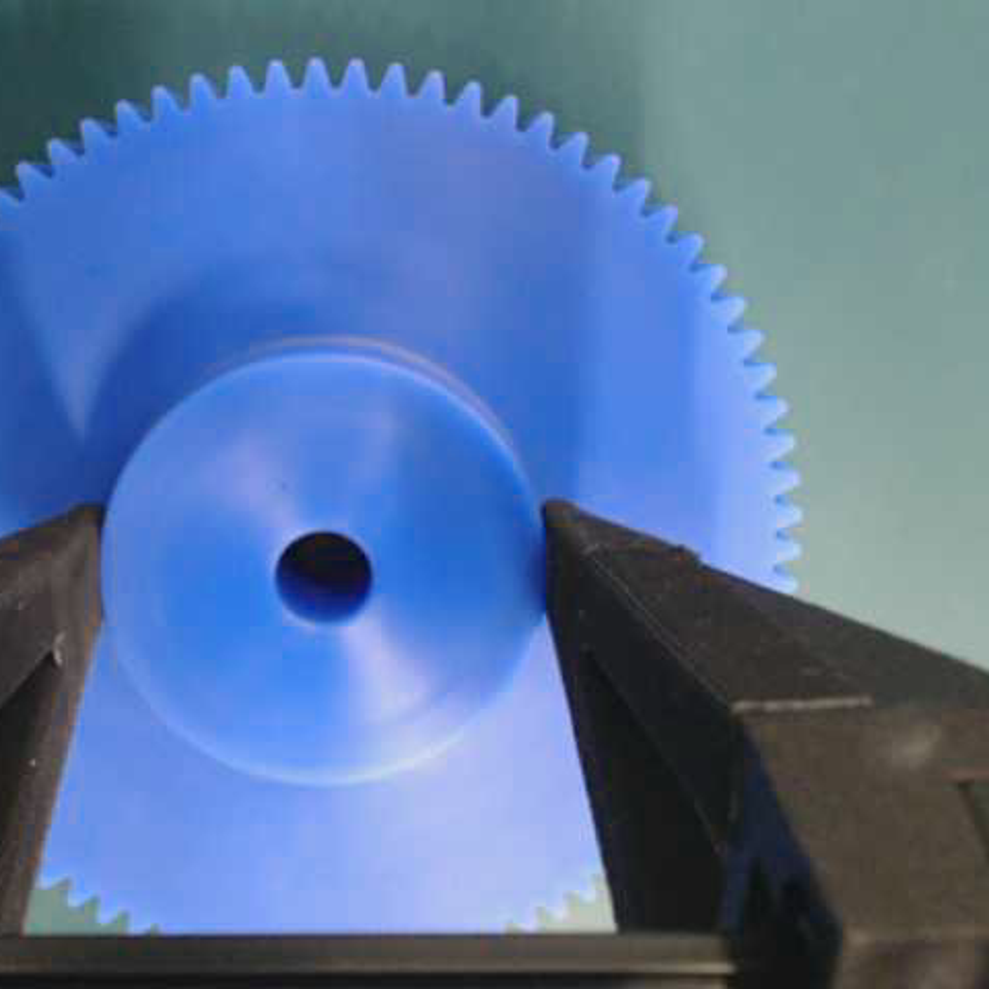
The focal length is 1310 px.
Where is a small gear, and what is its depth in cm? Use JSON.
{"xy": [318, 497], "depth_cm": 16.1}
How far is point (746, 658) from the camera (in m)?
0.107
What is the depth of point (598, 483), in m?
0.173
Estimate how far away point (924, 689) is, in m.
0.098
